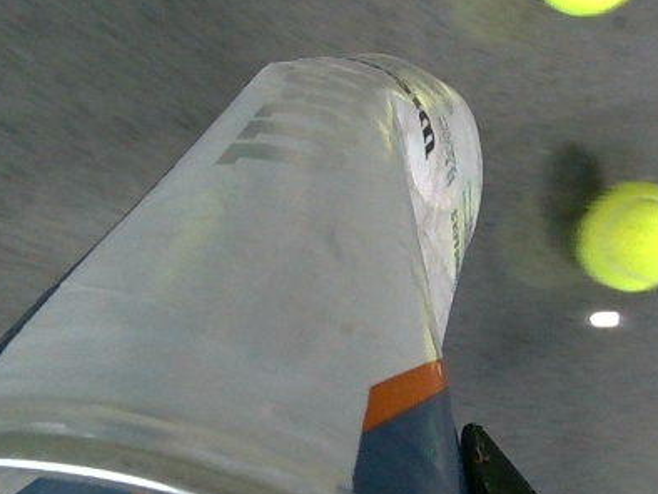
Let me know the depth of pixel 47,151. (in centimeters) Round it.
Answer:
Looks like 24 cm.
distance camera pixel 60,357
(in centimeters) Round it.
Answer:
It's about 7 cm away.
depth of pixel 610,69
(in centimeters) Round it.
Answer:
Its depth is about 45 cm.
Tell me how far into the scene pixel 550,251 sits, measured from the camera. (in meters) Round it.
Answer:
0.41 m or so.
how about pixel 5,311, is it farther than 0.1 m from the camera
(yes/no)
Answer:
yes
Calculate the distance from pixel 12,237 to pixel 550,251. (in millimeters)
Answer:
299 mm or so.
